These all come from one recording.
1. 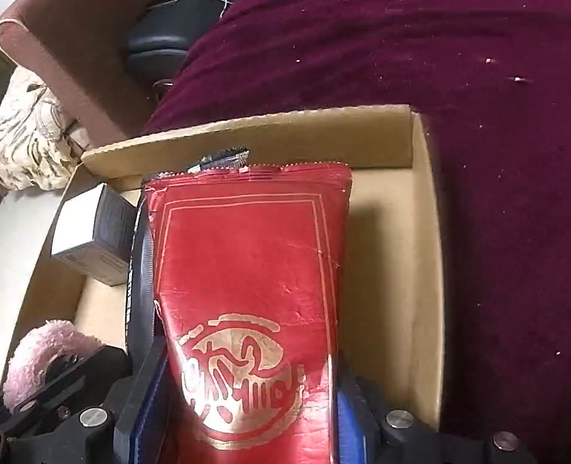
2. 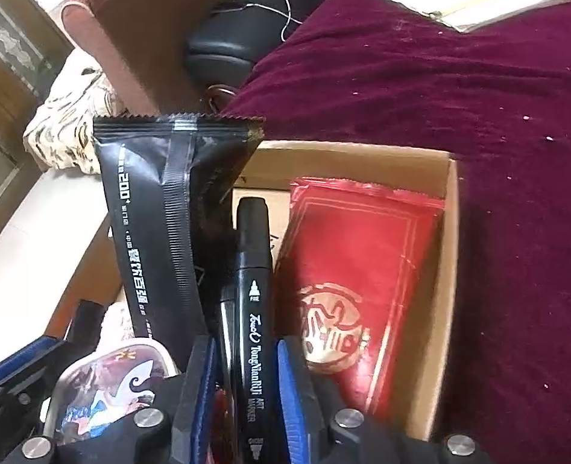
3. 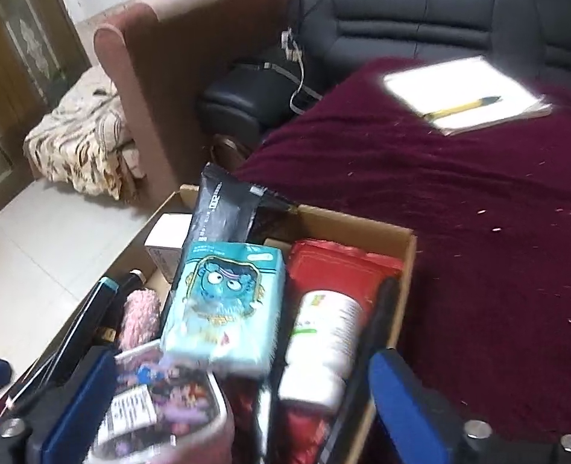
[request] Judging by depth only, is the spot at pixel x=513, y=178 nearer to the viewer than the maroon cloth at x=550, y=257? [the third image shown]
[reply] no
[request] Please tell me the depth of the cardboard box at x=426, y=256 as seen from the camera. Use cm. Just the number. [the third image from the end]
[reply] 12.7
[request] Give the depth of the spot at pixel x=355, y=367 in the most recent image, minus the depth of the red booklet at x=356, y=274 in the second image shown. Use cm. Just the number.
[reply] 2.6
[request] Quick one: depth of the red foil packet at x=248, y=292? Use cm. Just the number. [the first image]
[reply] 10.6
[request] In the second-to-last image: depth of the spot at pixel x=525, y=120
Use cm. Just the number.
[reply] 20.5
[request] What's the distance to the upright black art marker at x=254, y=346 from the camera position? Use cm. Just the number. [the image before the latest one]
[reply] 11.0
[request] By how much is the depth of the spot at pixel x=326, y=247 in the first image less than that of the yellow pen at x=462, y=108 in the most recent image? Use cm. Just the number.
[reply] 29.9
